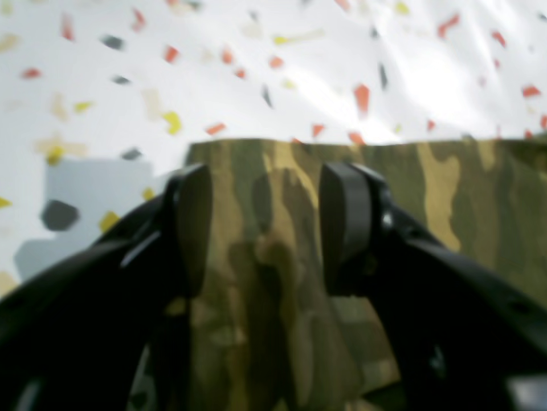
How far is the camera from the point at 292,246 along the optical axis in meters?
0.137

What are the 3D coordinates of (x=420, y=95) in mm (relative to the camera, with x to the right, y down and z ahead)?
(79, -59, 166)

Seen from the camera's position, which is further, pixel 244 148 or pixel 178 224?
pixel 244 148

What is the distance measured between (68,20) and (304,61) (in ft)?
0.380

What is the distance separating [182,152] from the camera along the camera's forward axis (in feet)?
0.475

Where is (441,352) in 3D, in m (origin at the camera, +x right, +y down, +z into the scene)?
(0.036, 0.032, 0.066)

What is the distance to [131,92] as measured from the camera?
0.146 meters

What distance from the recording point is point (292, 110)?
6.10 inches

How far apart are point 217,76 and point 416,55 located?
0.109m

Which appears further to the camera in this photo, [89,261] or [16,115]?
[16,115]

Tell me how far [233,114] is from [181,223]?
0.259 ft

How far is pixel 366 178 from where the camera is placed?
8.8cm

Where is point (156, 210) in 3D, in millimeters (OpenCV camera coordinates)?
(-33, 2, 86)

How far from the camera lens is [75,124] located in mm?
140

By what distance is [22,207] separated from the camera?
131mm

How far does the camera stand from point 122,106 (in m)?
0.144

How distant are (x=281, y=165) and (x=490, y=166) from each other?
0.110 m

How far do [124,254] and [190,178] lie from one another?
3.1 centimetres

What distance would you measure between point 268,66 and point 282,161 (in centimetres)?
5.1

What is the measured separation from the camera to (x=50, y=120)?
0.455 feet

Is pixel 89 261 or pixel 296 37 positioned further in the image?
pixel 296 37
